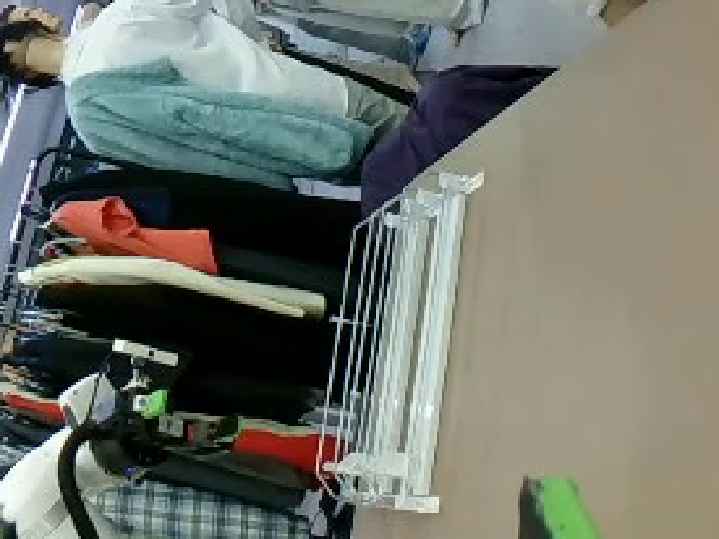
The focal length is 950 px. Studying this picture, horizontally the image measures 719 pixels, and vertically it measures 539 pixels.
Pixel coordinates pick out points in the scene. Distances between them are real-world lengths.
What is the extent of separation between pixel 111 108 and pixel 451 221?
1.35 metres

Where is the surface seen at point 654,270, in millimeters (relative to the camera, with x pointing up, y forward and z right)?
(-3, 680, 219)

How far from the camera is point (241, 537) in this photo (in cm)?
205.1

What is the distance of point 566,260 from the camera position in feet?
2.68

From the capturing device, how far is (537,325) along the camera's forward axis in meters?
0.85

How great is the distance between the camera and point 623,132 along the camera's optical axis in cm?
76.1

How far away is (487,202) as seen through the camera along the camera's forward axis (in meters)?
1.02

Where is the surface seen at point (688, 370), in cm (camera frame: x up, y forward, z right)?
(-7.0, 61.6, 22.4)

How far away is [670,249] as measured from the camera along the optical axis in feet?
2.19

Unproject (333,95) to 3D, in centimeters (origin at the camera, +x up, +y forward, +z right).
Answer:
(41.3, 222.7, -6.0)

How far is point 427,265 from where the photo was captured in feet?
3.73

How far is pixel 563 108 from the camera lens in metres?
0.88

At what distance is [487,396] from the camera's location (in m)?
0.91

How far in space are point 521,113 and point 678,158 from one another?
316 millimetres
